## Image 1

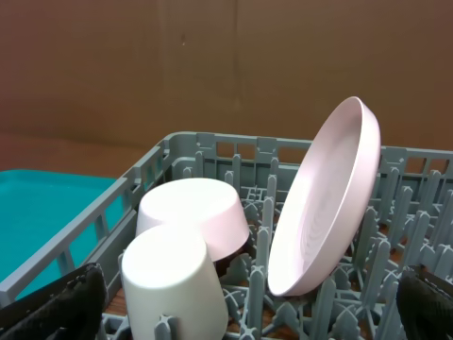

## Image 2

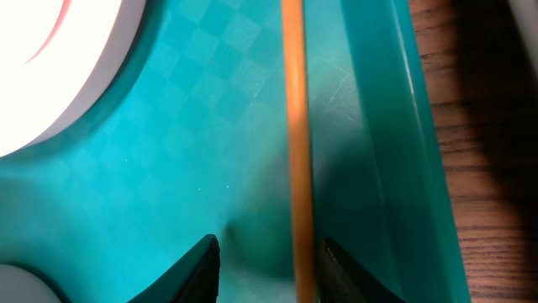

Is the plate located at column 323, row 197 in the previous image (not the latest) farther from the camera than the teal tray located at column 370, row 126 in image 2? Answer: Yep
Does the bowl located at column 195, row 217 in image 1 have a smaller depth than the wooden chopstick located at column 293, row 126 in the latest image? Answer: Nope
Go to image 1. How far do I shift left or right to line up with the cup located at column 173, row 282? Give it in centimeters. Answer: Left 4.9 cm
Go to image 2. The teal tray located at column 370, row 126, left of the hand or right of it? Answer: Right
